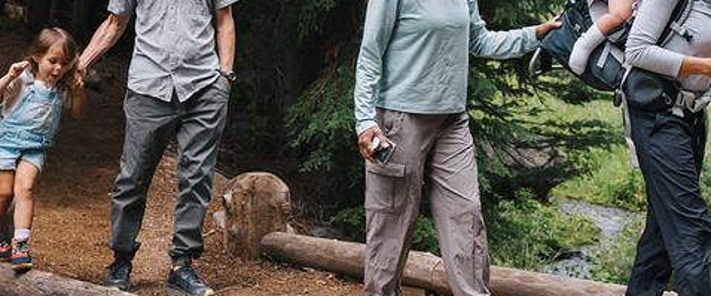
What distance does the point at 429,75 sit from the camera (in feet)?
16.3

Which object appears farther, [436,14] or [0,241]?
[0,241]

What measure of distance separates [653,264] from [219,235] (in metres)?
4.42

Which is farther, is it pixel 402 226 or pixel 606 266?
pixel 606 266

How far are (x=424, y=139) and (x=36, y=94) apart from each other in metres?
2.68

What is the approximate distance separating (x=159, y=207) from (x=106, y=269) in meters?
2.92

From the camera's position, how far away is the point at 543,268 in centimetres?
1168

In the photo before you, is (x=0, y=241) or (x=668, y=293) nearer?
(x=668, y=293)

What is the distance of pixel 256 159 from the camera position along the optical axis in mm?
12105

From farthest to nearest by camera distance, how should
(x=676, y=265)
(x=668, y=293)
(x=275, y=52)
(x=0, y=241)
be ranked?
(x=275, y=52)
(x=0, y=241)
(x=668, y=293)
(x=676, y=265)

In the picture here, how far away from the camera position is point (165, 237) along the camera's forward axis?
9.49m

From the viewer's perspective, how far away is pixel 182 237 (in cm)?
664

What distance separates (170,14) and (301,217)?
4.84 meters

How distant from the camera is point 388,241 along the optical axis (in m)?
5.16

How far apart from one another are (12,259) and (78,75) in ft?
3.88

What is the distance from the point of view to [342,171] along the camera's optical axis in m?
10.6

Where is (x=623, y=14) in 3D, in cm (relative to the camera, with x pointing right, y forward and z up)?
(115, 477, 57)

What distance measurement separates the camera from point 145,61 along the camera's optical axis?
21.0ft

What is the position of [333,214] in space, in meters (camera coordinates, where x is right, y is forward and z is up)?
(-0.20, 10.97, -0.64)

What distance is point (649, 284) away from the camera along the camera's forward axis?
5023 mm

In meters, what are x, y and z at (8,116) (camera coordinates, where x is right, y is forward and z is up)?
(-1.98, 6.65, 0.18)

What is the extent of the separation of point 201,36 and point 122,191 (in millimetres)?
972

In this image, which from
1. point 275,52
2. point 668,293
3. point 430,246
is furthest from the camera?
point 275,52
